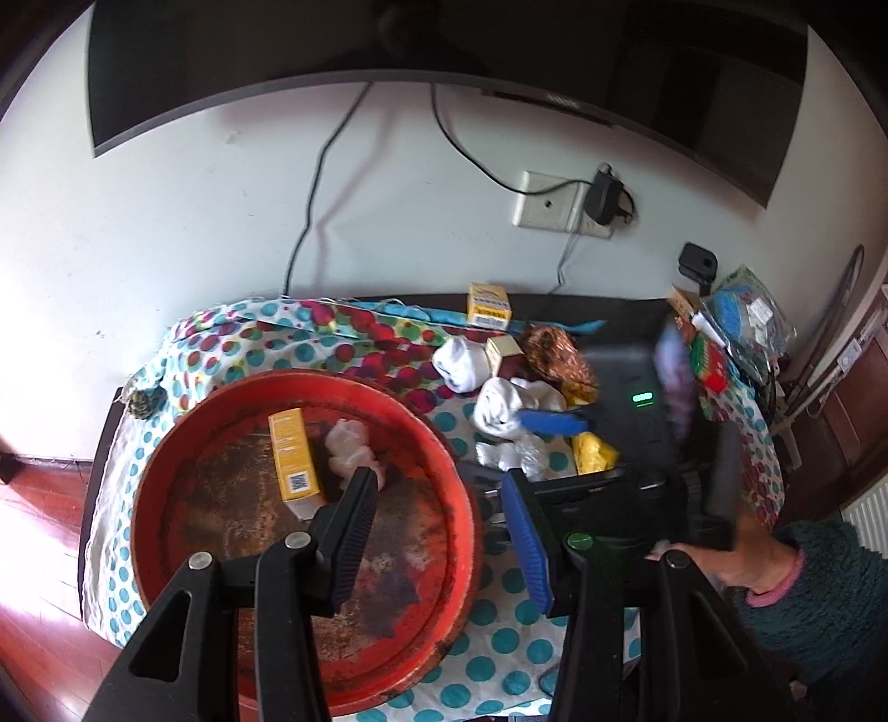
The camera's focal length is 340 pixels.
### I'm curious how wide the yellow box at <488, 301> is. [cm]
5.5 cm.

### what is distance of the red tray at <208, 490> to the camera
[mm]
272 mm.

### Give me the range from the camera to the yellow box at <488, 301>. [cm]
42.8 cm.

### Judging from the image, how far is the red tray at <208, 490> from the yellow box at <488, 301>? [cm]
39.5 cm.

